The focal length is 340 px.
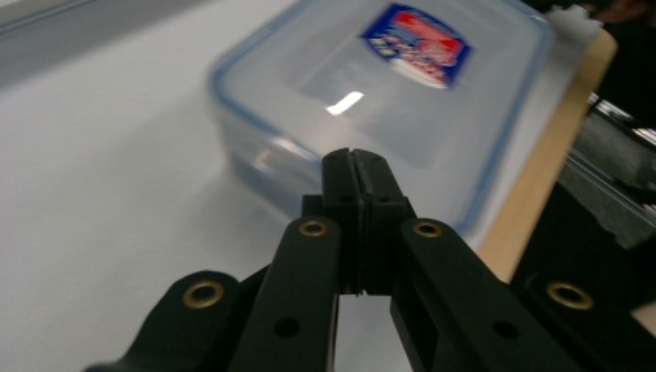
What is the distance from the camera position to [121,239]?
163mm

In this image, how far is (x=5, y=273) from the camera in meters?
0.145

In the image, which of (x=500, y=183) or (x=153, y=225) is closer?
(x=153, y=225)

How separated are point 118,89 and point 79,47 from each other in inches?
1.66

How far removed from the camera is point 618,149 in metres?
1.321

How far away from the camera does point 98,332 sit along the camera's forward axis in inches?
5.60

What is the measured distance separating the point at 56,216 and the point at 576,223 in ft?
1.472

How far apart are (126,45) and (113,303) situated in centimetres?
16.7

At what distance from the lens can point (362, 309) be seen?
17.3 cm

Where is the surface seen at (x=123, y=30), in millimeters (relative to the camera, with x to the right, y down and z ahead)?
(-140, -106, 227)

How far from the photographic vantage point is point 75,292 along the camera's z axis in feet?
0.484

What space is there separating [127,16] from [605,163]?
1.570m

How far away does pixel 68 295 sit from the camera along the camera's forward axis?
146 millimetres

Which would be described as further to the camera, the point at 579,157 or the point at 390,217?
the point at 579,157

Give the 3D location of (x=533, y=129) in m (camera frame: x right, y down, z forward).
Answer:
(0.177, -0.049, 0.289)

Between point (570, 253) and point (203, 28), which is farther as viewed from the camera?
point (570, 253)

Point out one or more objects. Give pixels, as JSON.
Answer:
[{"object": "box", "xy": [387, 86]}]

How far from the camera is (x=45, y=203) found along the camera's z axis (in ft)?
0.533
